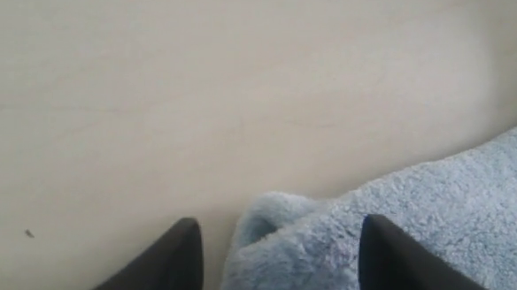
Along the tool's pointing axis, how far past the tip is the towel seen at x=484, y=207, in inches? 1.3 in.
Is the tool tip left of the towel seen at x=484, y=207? Yes
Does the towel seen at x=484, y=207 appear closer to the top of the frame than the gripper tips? Yes.
